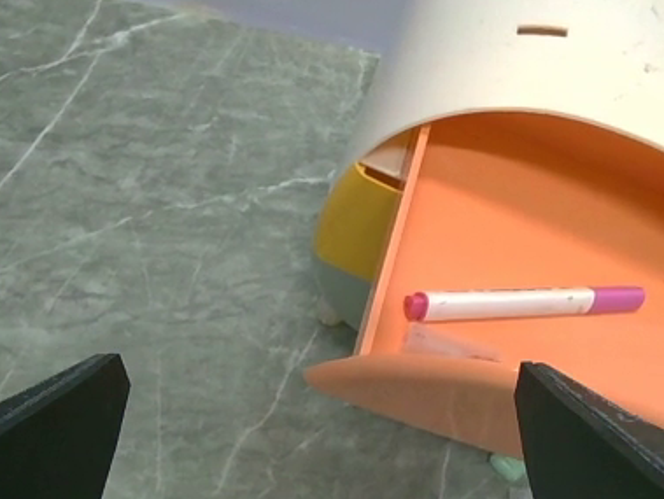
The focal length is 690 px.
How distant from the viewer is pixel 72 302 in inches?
17.31

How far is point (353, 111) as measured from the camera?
1.949 feet

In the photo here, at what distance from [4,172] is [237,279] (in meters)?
0.173

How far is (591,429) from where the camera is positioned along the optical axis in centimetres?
10.2

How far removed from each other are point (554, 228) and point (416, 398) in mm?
135

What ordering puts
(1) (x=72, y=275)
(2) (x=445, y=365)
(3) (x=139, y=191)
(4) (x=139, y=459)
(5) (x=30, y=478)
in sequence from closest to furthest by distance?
(5) (x=30, y=478) < (2) (x=445, y=365) < (4) (x=139, y=459) < (1) (x=72, y=275) < (3) (x=139, y=191)

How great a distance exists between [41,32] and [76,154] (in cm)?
11.8

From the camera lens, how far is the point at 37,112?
50.3 centimetres

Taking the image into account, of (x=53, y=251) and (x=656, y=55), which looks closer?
(x=656, y=55)

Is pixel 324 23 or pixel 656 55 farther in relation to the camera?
pixel 324 23

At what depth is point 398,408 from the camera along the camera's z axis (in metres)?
0.267

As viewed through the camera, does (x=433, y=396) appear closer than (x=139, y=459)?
Yes

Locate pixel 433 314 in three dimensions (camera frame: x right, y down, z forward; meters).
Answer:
(0.044, 0.028, 0.294)

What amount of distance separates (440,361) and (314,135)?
36.1cm

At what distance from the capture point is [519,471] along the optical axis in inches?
18.11

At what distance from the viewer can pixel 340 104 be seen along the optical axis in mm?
595

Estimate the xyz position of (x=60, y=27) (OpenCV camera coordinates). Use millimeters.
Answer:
(-212, -173, 549)

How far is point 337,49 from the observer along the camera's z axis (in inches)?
24.69

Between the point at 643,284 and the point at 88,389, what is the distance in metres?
0.293

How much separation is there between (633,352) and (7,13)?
1.660 feet

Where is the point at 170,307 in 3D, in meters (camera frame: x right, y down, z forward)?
(-0.107, 0.039, 0.457)

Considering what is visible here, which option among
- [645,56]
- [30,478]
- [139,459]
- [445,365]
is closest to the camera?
[30,478]

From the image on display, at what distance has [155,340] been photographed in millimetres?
442
